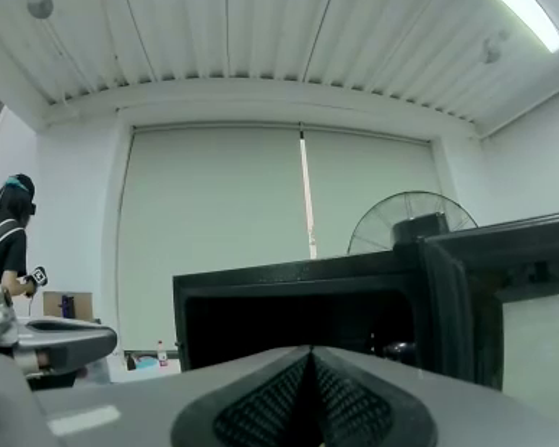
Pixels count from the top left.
Input: what is distance of pixel (x=137, y=225) to the camera
Output: 1.78 metres
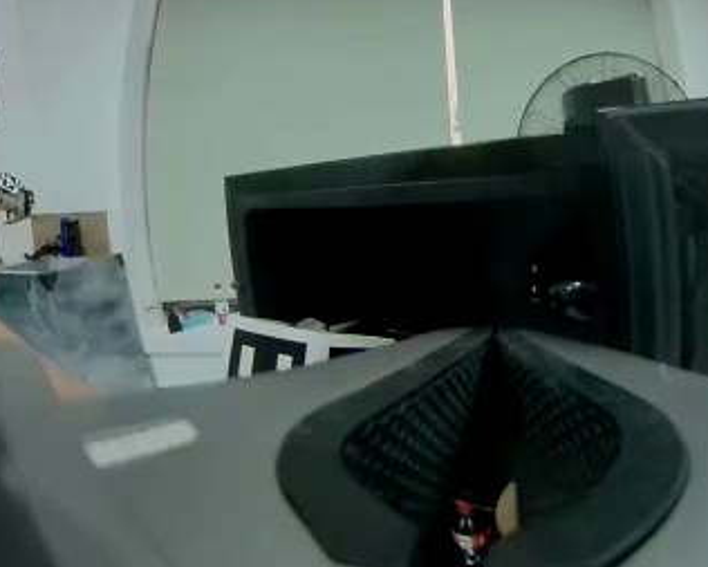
Input: what is distance of pixel (x=431, y=79) to the camera
Output: 1.57 metres
